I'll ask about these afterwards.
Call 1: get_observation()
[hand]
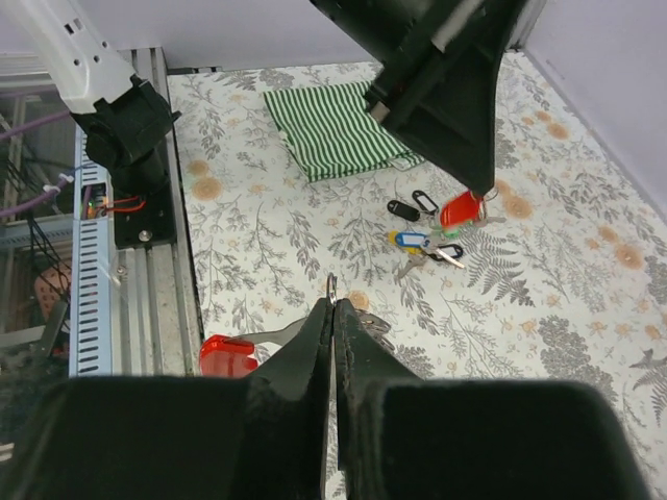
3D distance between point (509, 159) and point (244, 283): 46.7cm
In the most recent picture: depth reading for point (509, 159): 66.0cm
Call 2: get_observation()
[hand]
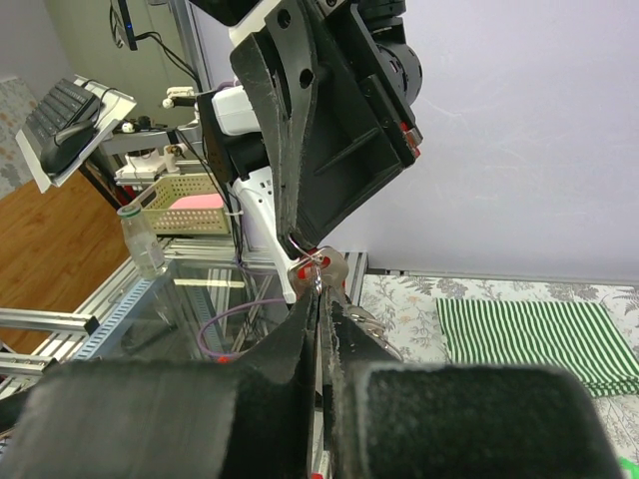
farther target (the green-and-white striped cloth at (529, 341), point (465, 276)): point (465, 276)
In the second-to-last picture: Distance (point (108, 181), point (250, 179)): 18.6cm
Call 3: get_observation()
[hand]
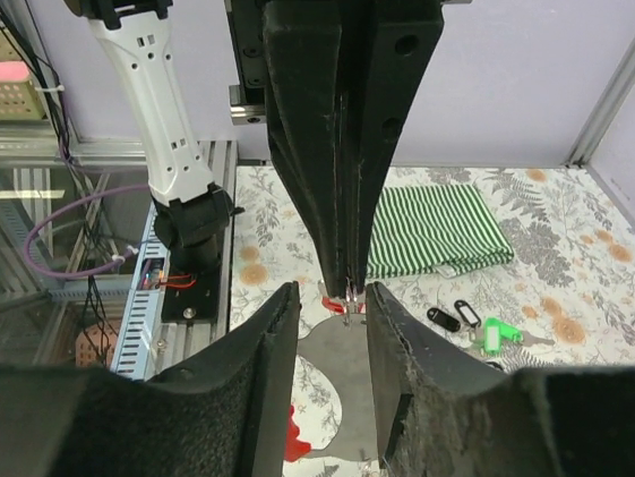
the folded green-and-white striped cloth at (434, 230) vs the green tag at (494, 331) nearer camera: the green tag
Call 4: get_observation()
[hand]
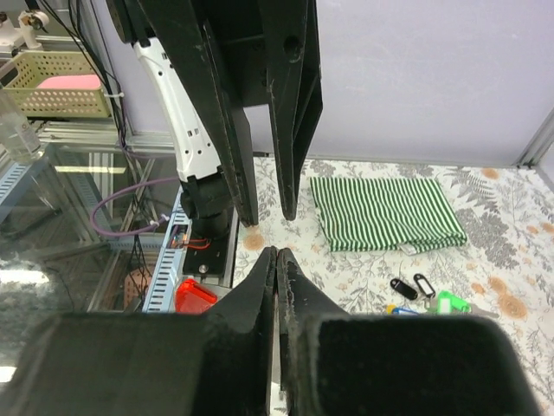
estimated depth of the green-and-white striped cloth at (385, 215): 67.1cm
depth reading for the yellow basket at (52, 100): 83.2cm
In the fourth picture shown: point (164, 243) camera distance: 60.9cm
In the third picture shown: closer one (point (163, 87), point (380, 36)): point (380, 36)
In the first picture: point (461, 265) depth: 53.7cm
